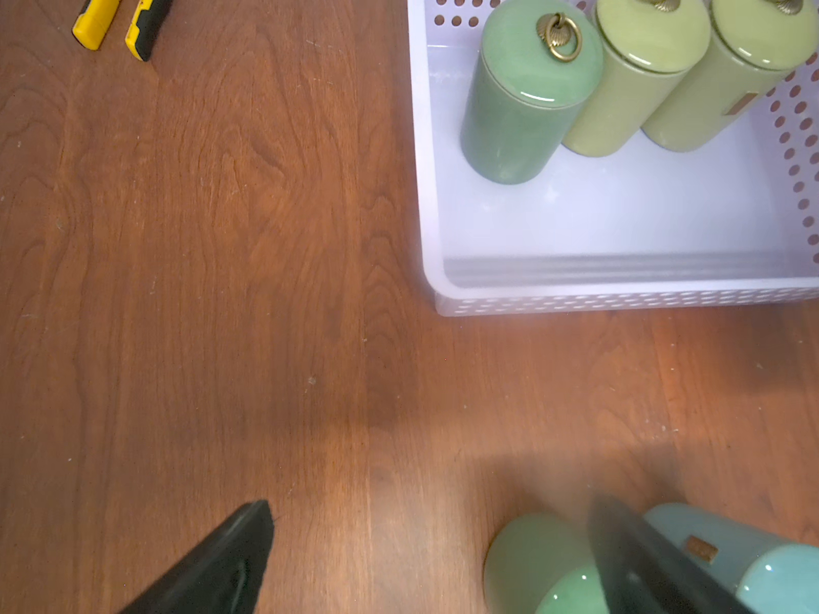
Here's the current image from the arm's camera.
Input: Up or down, and how much, to bring the fingers in line with the tea canister at [657, 33] in the wrist camera picture?
(a) up: 13.9 centimeters
(b) down: 13.9 centimeters
Output: (a) up: 13.9 centimeters
Input: Does the basket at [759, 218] appear on the left or right relative to the tool tip?
(a) right
(b) left
Output: (a) right
Input: so is the tea canister at [657, 33] left of the tool tip or what
(a) No
(b) Yes
Output: (a) No
Input: Need depth of the tea canister at [657, 33] from the camera.
(a) 22.1 centimeters
(b) 13.5 centimeters
Output: (a) 22.1 centimeters
Input: What vertical jog, in the tool frame, puts the fingertips in line with the basket?
(a) down: 2.1 centimeters
(b) up: 2.1 centimeters
Output: (b) up: 2.1 centimeters
Input: Along the gripper's forward direction, how far do the fingertips have left to the basket?
(a) 14.3 centimeters
(b) 8.4 centimeters
(c) 24.4 centimeters
(d) 41.5 centimeters
Output: (c) 24.4 centimeters
